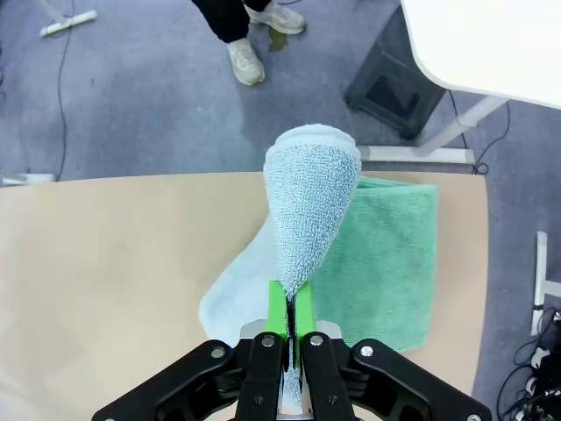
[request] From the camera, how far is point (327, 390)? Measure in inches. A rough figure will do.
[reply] 3in
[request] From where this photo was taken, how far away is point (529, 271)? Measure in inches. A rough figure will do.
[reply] 45in
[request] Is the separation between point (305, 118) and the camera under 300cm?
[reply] yes
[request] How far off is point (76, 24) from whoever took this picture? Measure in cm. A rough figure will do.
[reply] 140cm
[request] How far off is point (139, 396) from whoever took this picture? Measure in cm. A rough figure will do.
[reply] 8cm
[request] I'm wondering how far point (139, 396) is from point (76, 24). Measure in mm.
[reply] 2178mm
